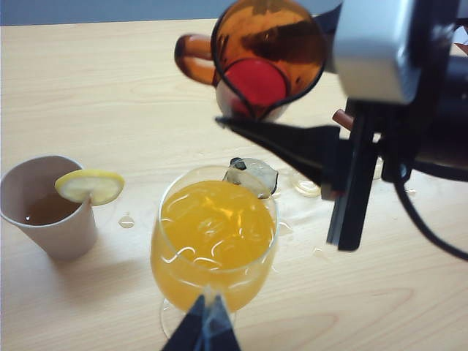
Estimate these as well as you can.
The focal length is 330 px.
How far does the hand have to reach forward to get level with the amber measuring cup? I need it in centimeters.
14.2 cm
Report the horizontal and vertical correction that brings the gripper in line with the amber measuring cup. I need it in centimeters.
2.4 cm right; 4.4 cm up
